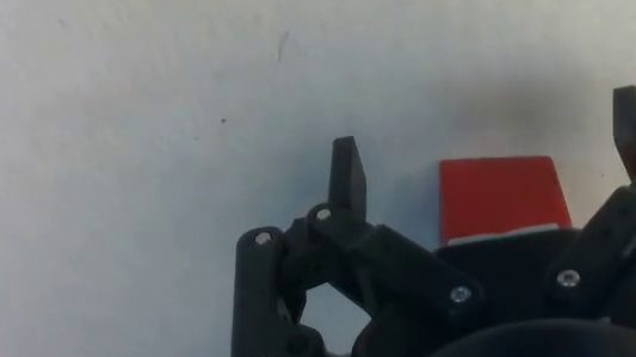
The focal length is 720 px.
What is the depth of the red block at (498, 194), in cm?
29.4
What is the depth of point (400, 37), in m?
0.275
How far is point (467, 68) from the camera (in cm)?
28.4
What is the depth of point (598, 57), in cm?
28.2
